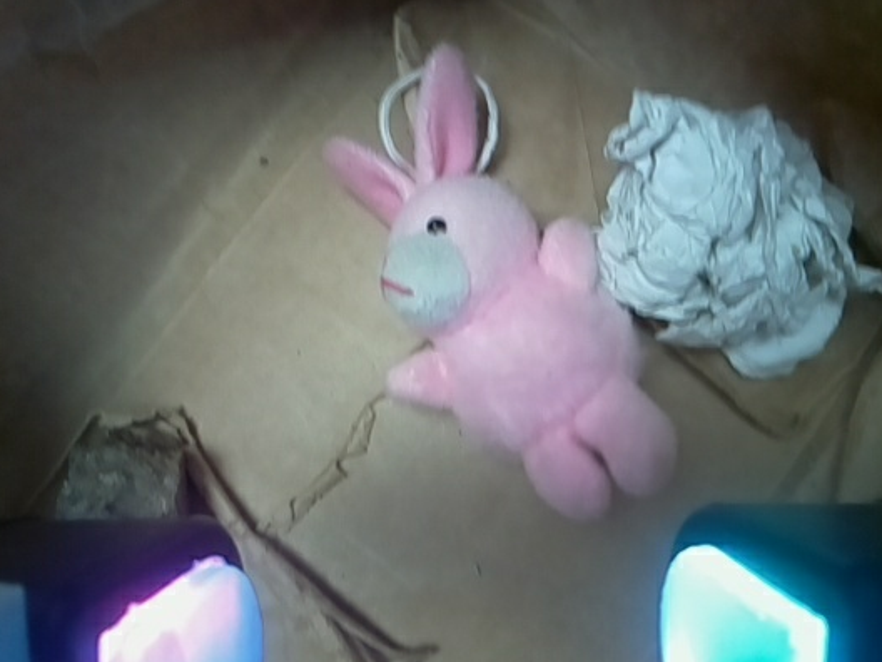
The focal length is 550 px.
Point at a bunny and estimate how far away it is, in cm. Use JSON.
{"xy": [530, 361], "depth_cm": 10.9}
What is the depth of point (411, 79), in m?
0.130
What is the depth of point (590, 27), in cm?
14.8
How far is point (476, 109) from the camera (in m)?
0.131
